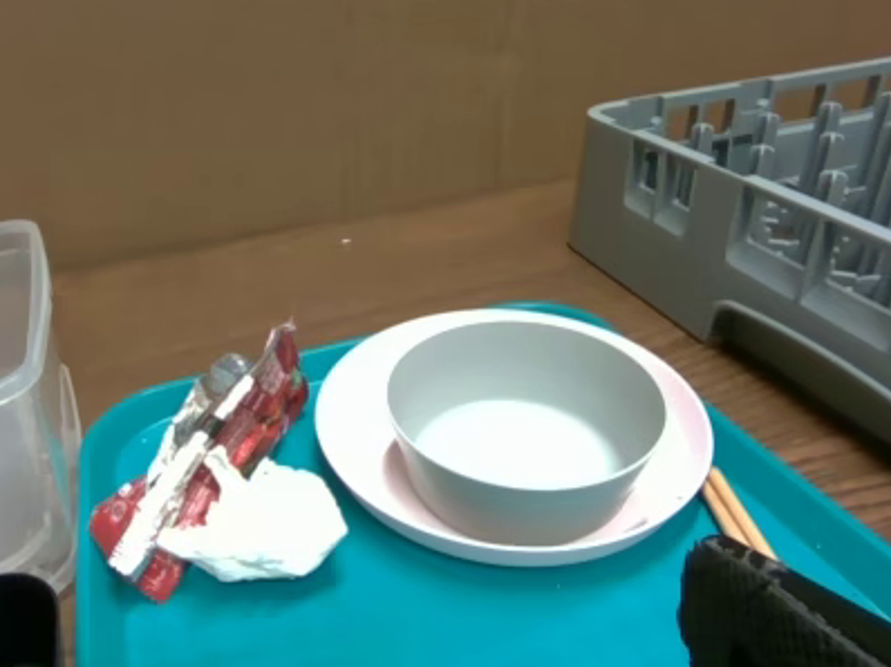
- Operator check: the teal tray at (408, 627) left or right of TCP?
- Right.
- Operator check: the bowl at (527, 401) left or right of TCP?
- Right.
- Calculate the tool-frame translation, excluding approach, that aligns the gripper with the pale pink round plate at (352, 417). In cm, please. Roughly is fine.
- To center the pale pink round plate at (352, 417) on the tool axis, the gripper moves 1 centimeter right and 14 centimeters down.
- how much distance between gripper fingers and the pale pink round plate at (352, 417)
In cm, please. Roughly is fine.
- About 28 centimeters from the pale pink round plate at (352, 417).
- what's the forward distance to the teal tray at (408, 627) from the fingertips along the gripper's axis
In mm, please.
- Approximately 126 millimeters.
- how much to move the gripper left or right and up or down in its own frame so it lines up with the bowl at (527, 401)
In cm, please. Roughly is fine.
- To line the gripper up with the bowl at (527, 401) in its own frame, it should move 10 centimeters right and 14 centimeters down.
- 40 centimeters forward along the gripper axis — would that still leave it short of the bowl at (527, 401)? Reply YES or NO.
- NO.
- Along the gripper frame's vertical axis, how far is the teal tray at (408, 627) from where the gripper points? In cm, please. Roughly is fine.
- For the arm to point straight at the teal tray at (408, 627), its up/down shift in the gripper frame is 16 centimeters down.
